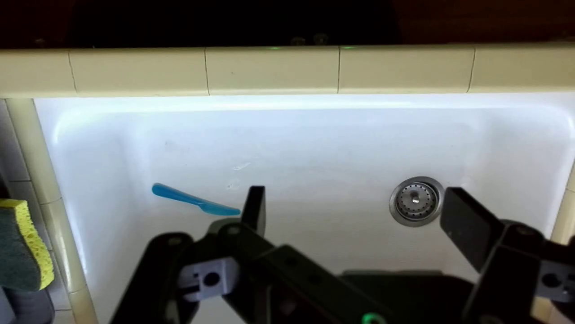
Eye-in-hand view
i need the depth for the sponge located at 31,243
Measure in cm.
=> 39.3 cm
i need the depth for pixel 197,289
Measure in cm.
=> 11.4 cm
i need the depth for the drain located at 415,201
Measure in cm.
=> 68.3 cm
i need the depth for pixel 418,27
Measure in cm.
=> 52.9 cm
i need the depth for pixel 206,96
Measure in cm.
=> 40.5 cm
